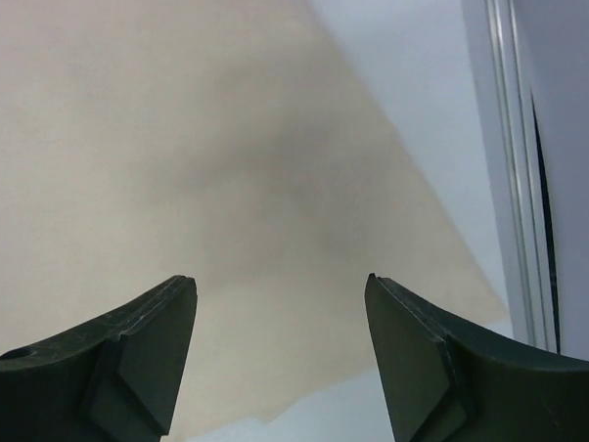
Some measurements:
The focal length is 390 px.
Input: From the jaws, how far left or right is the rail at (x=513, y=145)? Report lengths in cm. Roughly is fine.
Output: 19 centimetres to the right
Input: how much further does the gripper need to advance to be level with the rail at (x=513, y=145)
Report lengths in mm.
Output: 168 millimetres
